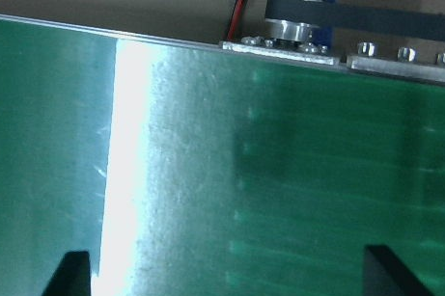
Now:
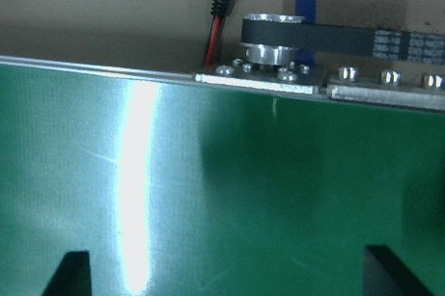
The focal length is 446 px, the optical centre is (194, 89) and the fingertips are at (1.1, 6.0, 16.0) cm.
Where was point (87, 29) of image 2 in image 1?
[113, 2]
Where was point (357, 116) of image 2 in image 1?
[375, 87]
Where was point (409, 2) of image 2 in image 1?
out of view
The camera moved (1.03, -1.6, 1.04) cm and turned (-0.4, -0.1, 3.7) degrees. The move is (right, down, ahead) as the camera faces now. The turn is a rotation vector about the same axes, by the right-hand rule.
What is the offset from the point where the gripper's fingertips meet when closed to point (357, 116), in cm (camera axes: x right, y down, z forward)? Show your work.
Match in image 1: (375, 87)
Lens distortion: small
Corrected for the turn = (375, 87) rotated by (0.4, 0.1, -3.7) degrees = (375, 72)
Shift in y = 72 − 116 = -44 px
Pixels from centre = 72 − 89 = -17 px
Depth = (focal length × move down − pixels from centre × move ahead) / shift = (446 × (-1.6) − (-17) × 1.04) / (-44) = (-713.6 − (-17.68)) / (-44) = -695.92 / (-44) = 15.8 cm
Right of the camera = (x − centre x) × depth / focal length = (357 − 194) × 15.8 / 446 = 5.8 cm
Down from the camera = (y − centre y) × depth / focal length = (116 − 89) × 15.8 / 446 = 1.0 cm
Offset = (right, down, depth) − fingertips = (5.8, 1.0, 15.8) − (1.1, 6.0, 16.0) = (4.7, -5.0, -0.2) cm
Between the fingers? no
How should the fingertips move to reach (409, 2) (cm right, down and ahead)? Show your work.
Match in image 1: out of view, so can't triangulate
Estimated depth ≈ 21.2 cm
Right of the camera = (x − centre x) × depth / focal length = (409 − 194) × 21.2 / 446 = 10.2 cm
Down from the camera = (y − centre y) × depth / focal length = (2 − 89) × 21.2 / 446 = -4.1 cm
Offset = (right, down, depth) − fingertips = (10.2, -4.1, 21.2) − (1.1, 6.0, 16.0) = (9.1, -10.1, 5.2) cm
Between the fingers? no
